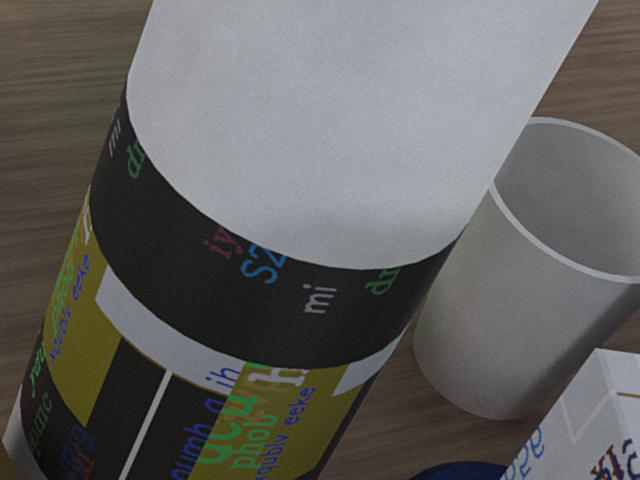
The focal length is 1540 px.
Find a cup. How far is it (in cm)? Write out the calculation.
Position in the image: (526, 292)
Edge pixels: (469, 411), (623, 145)
Size in the image = √((623 - 469)² + (411 - 145)²) = 307 px
True size ≈ 10.7 cm
Depth = focal length × true size / size in the image = 1540 × 10.7 / 307 = 53.7 cm
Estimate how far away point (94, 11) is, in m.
0.625
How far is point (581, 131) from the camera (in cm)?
53.0
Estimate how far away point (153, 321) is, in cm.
35.7
